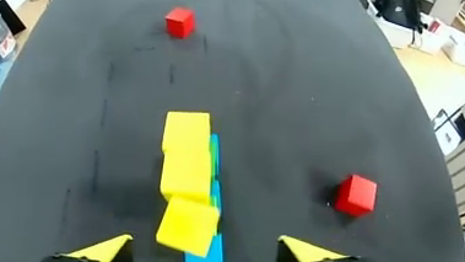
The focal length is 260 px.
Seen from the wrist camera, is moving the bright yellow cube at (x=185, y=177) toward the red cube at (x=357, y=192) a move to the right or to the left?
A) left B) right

B)

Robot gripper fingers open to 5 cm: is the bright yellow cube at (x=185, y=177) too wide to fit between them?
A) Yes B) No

B)

